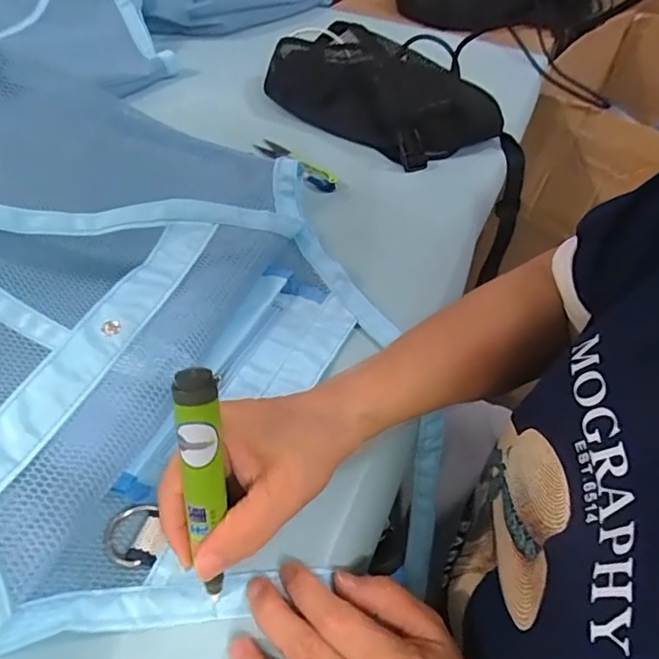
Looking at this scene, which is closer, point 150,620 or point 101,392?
point 150,620

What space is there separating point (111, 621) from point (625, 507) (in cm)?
23.7

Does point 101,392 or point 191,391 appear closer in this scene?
point 191,391

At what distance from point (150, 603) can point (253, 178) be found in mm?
382

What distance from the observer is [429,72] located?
601mm

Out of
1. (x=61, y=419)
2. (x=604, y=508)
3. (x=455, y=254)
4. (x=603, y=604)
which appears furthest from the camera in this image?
(x=455, y=254)

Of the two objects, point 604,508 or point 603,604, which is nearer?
point 603,604

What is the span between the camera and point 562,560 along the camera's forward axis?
9.35 inches

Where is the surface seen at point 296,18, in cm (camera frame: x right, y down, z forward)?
(-5.3, -49.8, 87.6)

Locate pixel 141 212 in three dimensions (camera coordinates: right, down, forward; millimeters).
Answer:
(-133, -82, 386)

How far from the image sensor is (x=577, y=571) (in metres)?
0.226

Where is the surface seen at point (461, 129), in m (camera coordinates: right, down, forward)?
(0.140, -0.212, 0.579)

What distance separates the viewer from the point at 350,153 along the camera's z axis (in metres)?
0.575

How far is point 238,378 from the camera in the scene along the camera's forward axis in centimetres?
35.9

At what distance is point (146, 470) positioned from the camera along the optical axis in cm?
31.1

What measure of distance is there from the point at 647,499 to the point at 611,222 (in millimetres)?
171

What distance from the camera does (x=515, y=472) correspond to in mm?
291

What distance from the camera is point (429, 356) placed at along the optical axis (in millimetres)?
319

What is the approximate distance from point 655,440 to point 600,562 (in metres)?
0.054

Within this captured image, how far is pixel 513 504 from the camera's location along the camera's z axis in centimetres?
28.7

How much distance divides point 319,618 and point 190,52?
71.7 centimetres

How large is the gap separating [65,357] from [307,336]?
158mm

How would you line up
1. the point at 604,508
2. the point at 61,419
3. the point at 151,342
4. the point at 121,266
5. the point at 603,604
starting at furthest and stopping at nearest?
the point at 121,266
the point at 151,342
the point at 61,419
the point at 604,508
the point at 603,604
